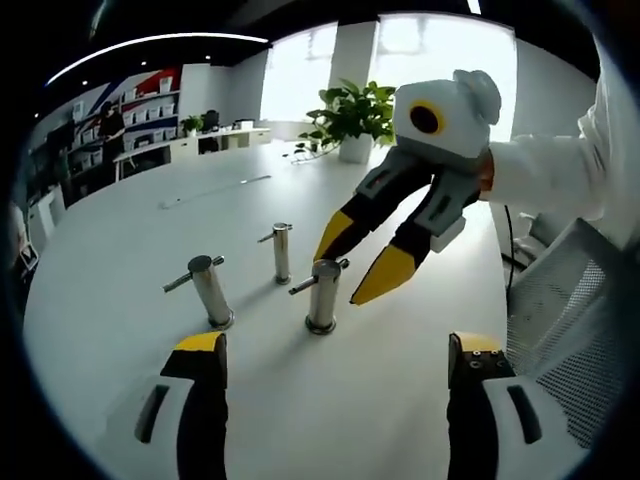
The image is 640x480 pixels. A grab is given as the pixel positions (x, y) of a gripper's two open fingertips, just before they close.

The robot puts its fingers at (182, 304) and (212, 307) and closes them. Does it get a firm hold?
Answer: No

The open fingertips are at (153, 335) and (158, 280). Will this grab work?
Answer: No

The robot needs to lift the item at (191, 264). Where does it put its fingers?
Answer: [[175, 294], [254, 278]]

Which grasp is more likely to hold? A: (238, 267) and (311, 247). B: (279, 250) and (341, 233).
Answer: A

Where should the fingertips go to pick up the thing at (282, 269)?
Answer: [[263, 248], [293, 264]]

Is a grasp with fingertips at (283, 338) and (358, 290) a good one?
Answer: No

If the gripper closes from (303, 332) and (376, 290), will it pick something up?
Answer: No

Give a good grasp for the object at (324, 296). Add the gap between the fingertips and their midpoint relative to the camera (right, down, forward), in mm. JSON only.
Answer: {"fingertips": [[296, 281], [347, 320]], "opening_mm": 53, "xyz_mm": [-10, 41, 154]}

